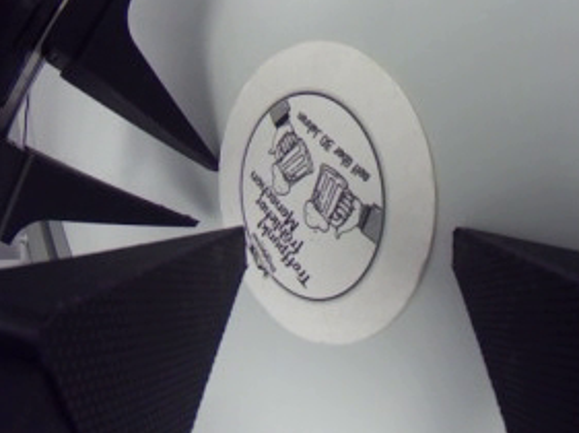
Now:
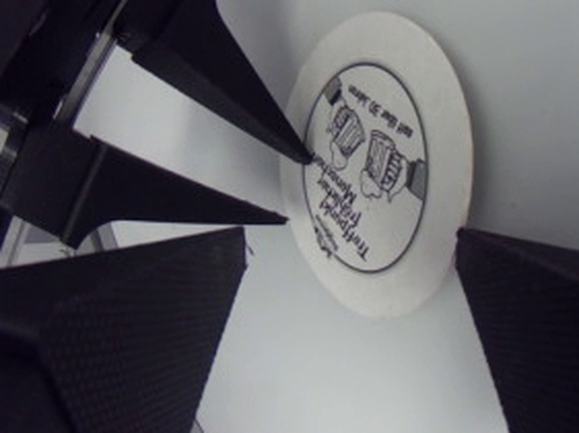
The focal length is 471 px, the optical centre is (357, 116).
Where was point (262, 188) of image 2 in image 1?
[186, 208]
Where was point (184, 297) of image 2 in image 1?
on the gripper
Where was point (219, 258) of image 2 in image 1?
on the gripper
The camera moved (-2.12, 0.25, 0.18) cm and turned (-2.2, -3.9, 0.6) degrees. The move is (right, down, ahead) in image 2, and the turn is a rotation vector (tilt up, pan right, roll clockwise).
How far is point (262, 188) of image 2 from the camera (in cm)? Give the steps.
In image 1: (186, 208)
Lens distortion: too large to triangulate
Estimated depth ≈ 20.5 cm
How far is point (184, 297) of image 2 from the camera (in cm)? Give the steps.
In image 1: it moves with the camera, so can't triangulate
Estimated depth ≈ 8.2 cm
